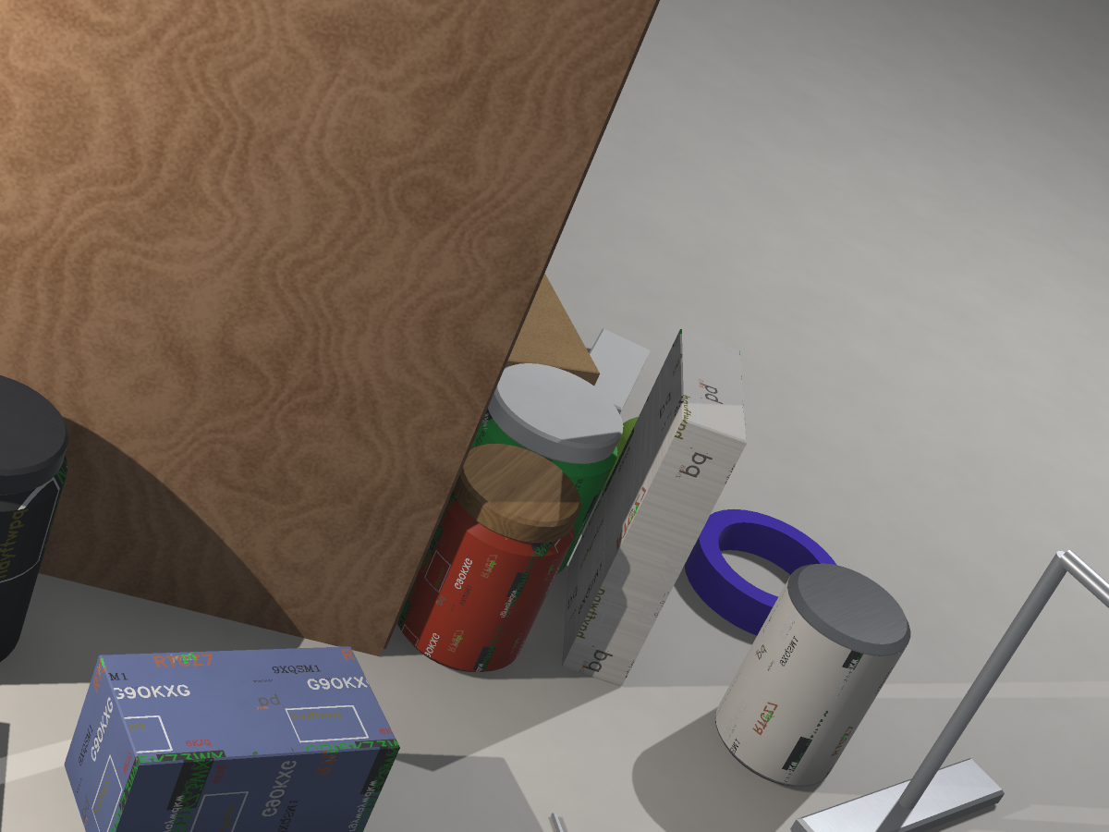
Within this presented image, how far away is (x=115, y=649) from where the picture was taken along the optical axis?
968 millimetres

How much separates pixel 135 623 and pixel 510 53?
36.3 centimetres

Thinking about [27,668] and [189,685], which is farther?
[27,668]

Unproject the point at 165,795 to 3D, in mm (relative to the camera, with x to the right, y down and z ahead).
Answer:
(-170, 166, 829)

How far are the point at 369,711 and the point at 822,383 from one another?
0.709m

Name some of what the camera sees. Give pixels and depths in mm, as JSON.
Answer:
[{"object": "can", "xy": [811, 674], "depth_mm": 1031}]

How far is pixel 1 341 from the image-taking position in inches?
36.06

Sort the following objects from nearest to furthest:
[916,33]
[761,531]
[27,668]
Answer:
[27,668]
[761,531]
[916,33]

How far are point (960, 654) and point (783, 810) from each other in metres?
0.252

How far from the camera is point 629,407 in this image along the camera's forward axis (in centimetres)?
136.6

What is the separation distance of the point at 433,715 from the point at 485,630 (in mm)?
54

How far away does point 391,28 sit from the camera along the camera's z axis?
2.758 feet

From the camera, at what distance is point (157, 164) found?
34.24 inches

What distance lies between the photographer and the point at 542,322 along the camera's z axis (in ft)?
4.218

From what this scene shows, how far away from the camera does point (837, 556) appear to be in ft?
4.268

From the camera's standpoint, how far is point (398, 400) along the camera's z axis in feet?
3.111

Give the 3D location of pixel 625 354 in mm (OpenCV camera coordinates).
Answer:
(52, -45, 1385)

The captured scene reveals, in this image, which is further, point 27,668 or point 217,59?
point 27,668
